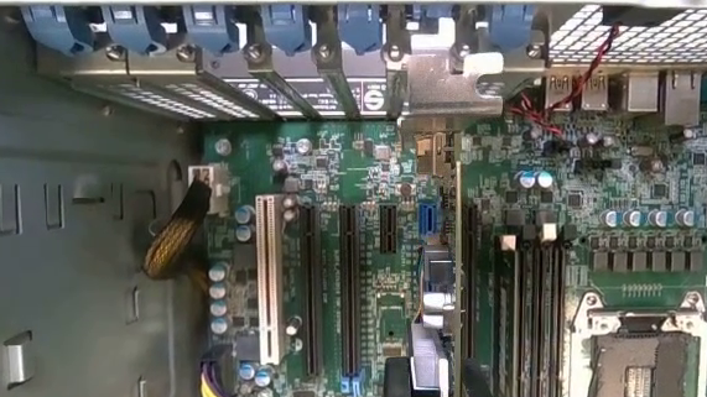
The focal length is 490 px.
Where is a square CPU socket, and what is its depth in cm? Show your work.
Location: (638, 371)
Endpoints: (593, 379), (683, 383)
Apparent size = sqrt((683 - 593)**2 + (383 - 379)**2) = 90 px
Actual size ~ 5.0 cm
Depth = focal length * actual size / apparent size = 490 * 5.0 / 90 = 27.2 cm
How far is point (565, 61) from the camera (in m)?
0.21
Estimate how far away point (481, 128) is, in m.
0.25
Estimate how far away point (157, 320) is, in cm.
21.5
